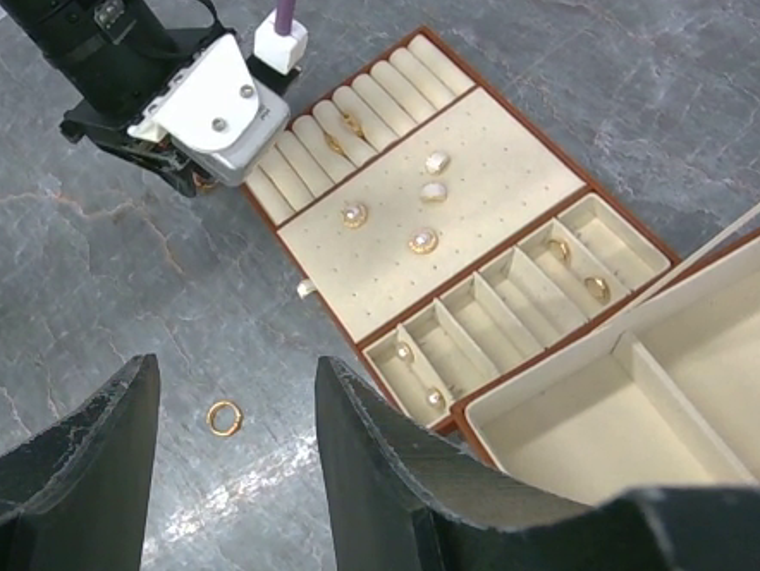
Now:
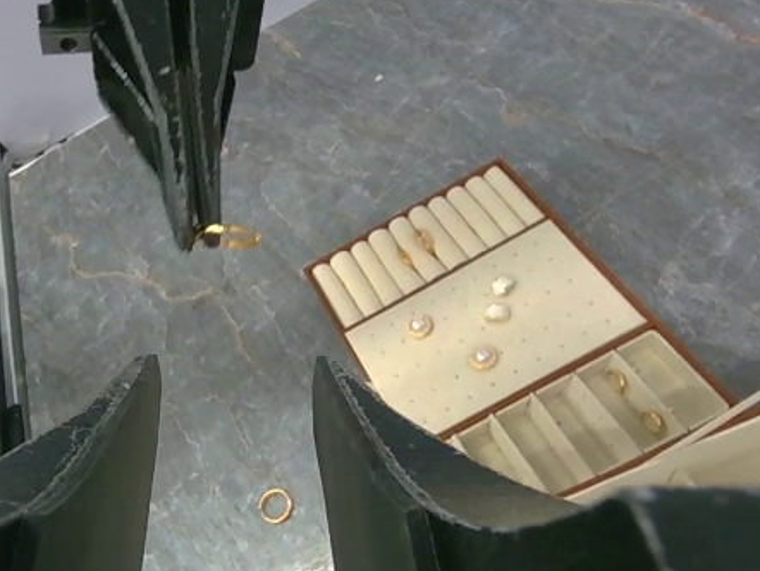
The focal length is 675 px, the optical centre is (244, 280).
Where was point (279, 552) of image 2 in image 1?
[233, 465]
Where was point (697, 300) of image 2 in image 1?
[633, 156]
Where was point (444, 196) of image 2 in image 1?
[368, 74]
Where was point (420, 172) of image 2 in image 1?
[340, 50]
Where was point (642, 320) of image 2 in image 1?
[581, 184]
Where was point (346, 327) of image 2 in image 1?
[278, 225]
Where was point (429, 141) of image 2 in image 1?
[347, 15]
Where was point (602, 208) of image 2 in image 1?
[533, 70]
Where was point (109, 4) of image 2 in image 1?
moved
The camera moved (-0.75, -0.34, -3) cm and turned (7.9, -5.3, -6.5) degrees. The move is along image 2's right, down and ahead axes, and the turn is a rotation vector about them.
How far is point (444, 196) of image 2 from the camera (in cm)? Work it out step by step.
Match in image 1: (368, 74)
Lens distortion: small
Corrected for the turn = (368, 74) rotated by (-7.9, 5.3, 6.5) degrees = (446, 187)
Shift in y = 187 - 196 = -9 px, too small to triangulate
Depth by eye ≈ 46.4 cm
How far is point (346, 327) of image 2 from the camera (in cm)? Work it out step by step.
Match in image 1: (278, 225)
Lens distortion: small
Corrected for the turn = (278, 225) rotated by (-7.9, 5.3, 6.5) degrees = (342, 326)
Shift in x = 342 - 346 = -4 px, too small to triangulate
Depth by eye ≈ 43.7 cm
